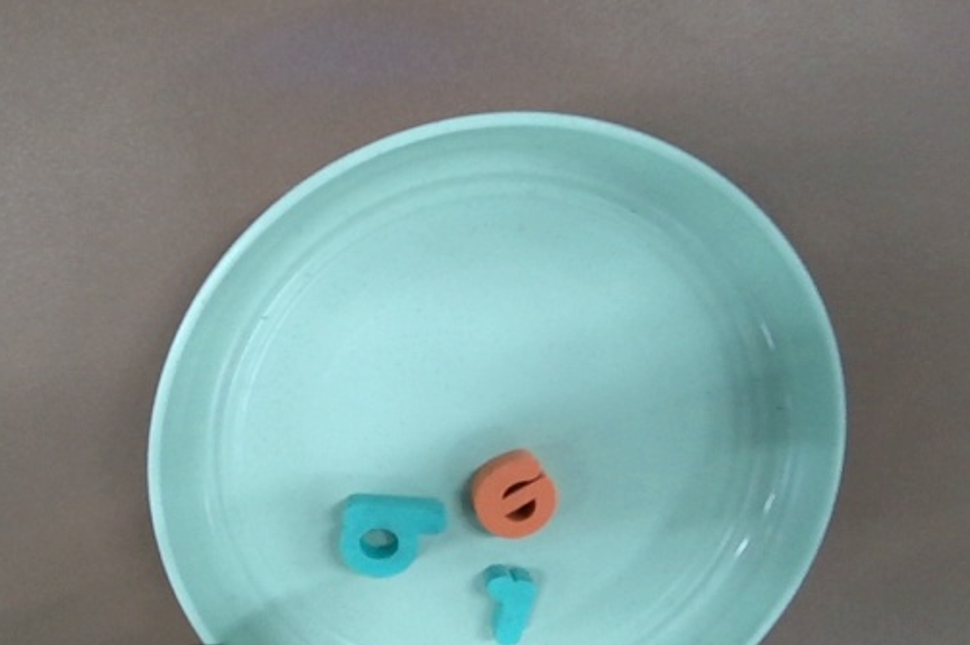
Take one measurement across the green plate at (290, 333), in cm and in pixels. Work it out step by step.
True size ~ 19.5 cm
Edges: (160, 550), (832, 330)
Size in pixels = sqrt((832 - 160)**2 + (550 - 330)**2) = 707 px
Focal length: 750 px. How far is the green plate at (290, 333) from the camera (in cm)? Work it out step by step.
Depth = focal length * true size / size in pixels = 750 * 19.5 / 707 = 20.7 cm
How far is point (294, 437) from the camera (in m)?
0.221
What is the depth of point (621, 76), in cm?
20.6
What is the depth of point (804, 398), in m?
0.219
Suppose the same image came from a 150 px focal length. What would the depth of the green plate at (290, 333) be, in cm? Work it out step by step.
Depth = focal length * true size / size in pixels = 150 * 19.5 / 707 = 4.1 cm
